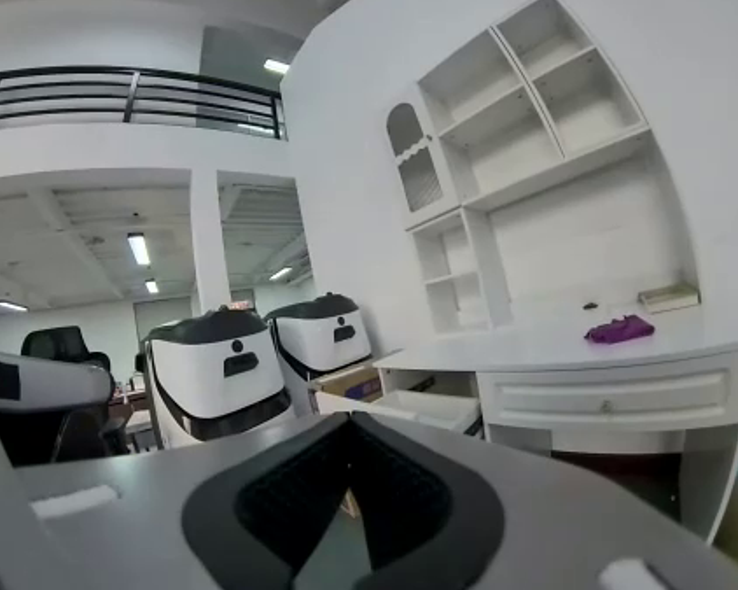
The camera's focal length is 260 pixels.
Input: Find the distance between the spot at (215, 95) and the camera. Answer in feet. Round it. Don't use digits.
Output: Seven feet.
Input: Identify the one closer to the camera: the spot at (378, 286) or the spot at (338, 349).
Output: The spot at (338, 349).
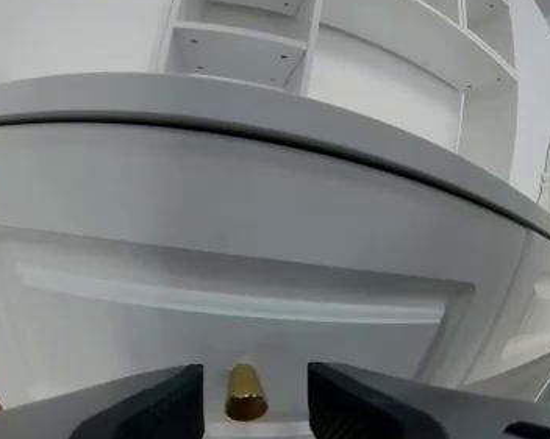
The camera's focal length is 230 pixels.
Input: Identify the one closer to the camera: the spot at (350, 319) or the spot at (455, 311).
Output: The spot at (350, 319).
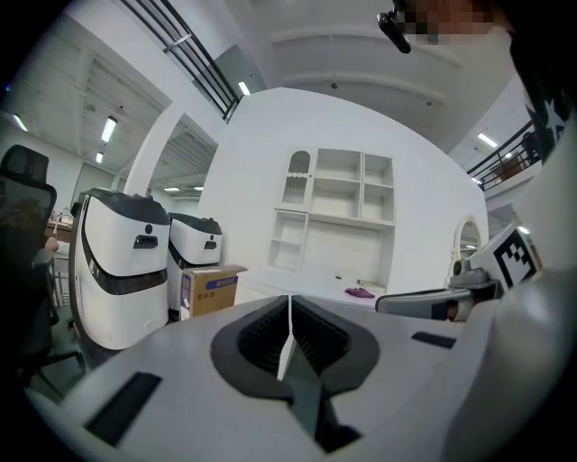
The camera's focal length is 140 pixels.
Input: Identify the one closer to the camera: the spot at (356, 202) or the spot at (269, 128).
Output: The spot at (356, 202).
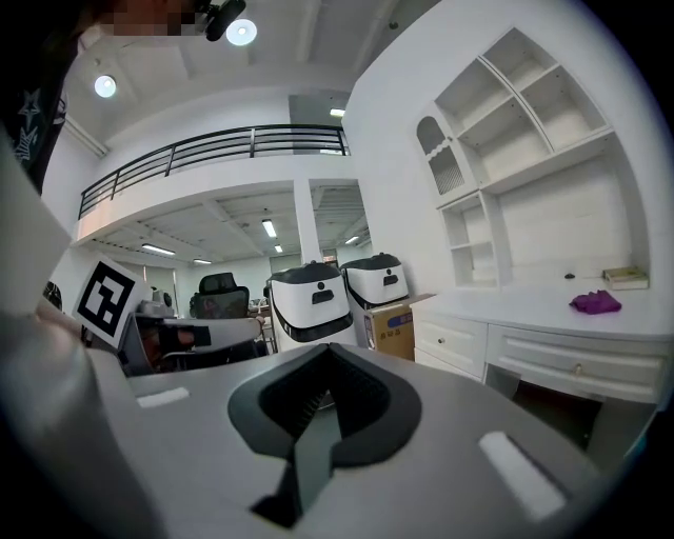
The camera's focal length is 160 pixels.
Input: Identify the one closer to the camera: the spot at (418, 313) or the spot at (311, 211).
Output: The spot at (418, 313).
